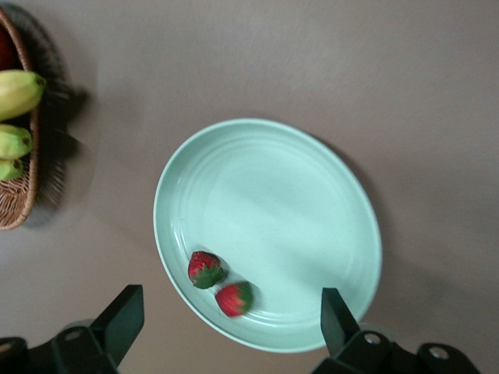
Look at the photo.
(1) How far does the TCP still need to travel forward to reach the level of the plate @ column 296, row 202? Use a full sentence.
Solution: In the gripper's forward direction, the gap from the tips to the plate @ column 296, row 202 measures 8.4 centimeters.
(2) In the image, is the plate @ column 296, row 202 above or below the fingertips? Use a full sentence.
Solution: The plate @ column 296, row 202 appears above the fingertips in the image.
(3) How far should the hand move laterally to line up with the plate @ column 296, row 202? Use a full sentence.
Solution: Centering the tool tip on the plate @ column 296, row 202 calls for a sideways translation of 4.6 centimeters to the right.
